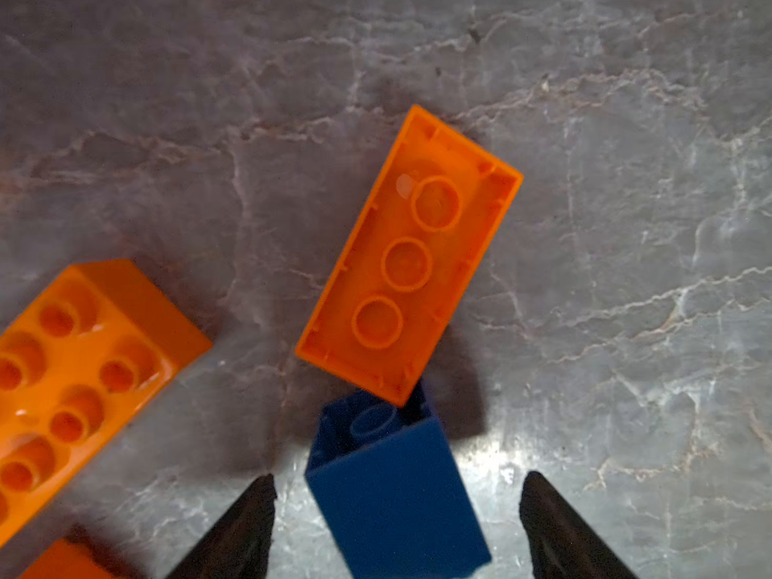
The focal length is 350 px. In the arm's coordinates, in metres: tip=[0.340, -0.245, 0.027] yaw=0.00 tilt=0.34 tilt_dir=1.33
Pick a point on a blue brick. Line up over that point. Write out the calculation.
Blue brick: pixel (389, 513)
Going straight down, the gripper lands at: (395, 496)
Offset right in the image ≈ -0.003 m
Offset up in the image ≈ 0.007 m (as if seen from straight overhead; perspective puts the point's pixel below the landing spot)
Image right, in the arm's axes = (cos(yaw), sin(yaw)) = (cos(0.00), sin(0.00)) = (1.000, 0.000)
Image up, in the arm's axes = (-sin(yaw), cos(yaw)) = (0.000, 1.000)
Move = offset right × image right + offset up × image up = -0.003 × (1.000, 0.000) + 0.007 × (0.000, 1.000) = (-0.003, 0.007) m
Target = tip + move = (0.340, -0.245) + (-0.003, 0.007) = (0.337, -0.238) m
Distance to move = √((-0.003)² + 0.007²) = 0.008 m
Lined up to begin with (within 0.02 m)? 0.008 < 0.02, so yes
